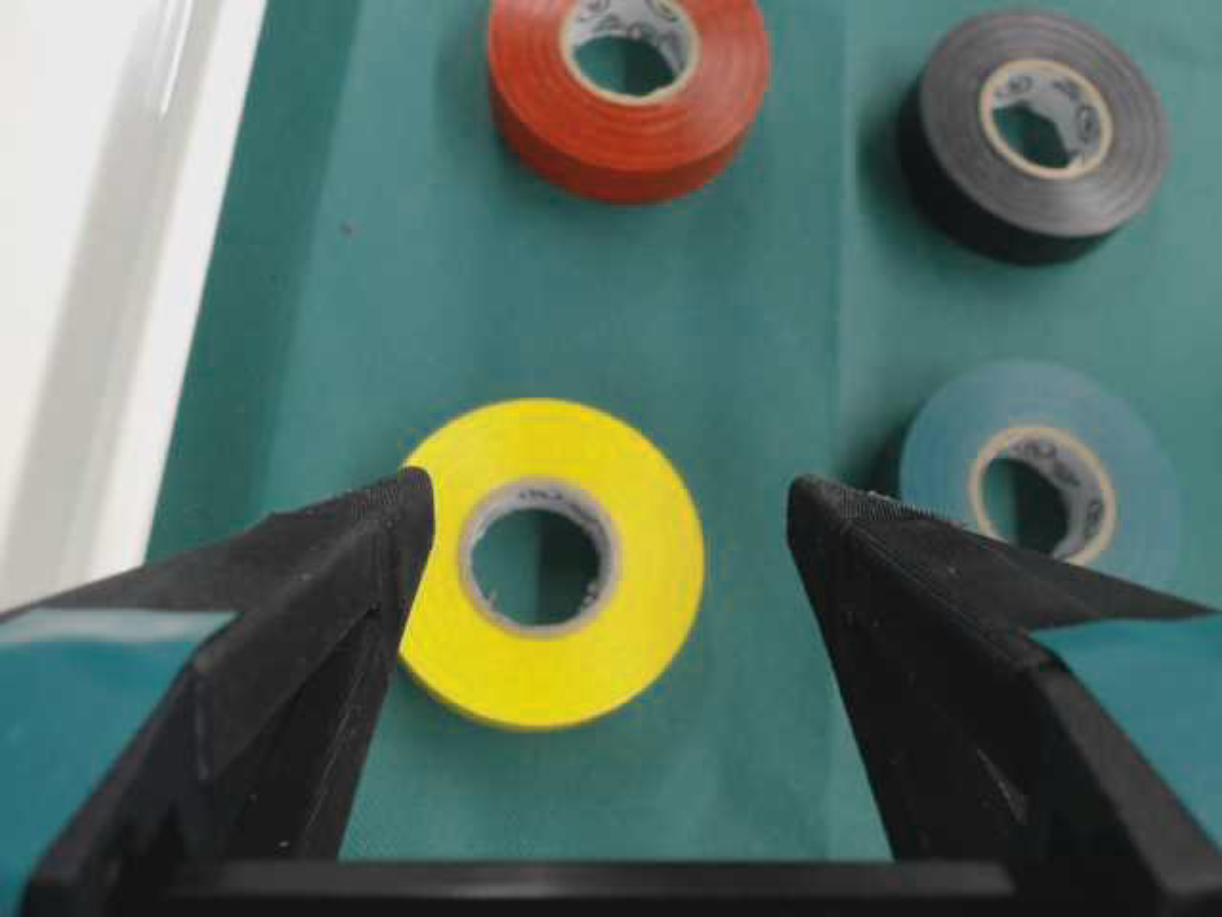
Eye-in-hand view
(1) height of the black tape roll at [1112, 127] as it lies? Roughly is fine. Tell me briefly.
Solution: The black tape roll at [1112, 127] stands 2 cm high.
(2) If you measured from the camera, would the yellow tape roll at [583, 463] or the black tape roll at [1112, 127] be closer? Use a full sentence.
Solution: The yellow tape roll at [583, 463] and the black tape roll at [1112, 127] differ in depth, and the closer of them is the yellow tape roll.
